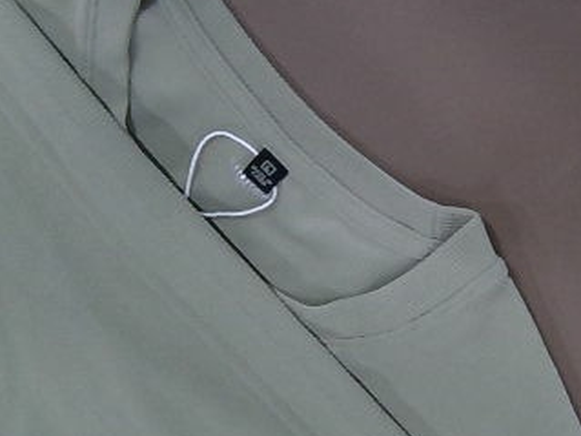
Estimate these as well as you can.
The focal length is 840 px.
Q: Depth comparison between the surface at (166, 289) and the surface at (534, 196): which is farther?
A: the surface at (166, 289)
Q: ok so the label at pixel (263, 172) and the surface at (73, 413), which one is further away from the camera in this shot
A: the surface at (73, 413)
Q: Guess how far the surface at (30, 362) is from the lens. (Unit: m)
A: 0.456 metres
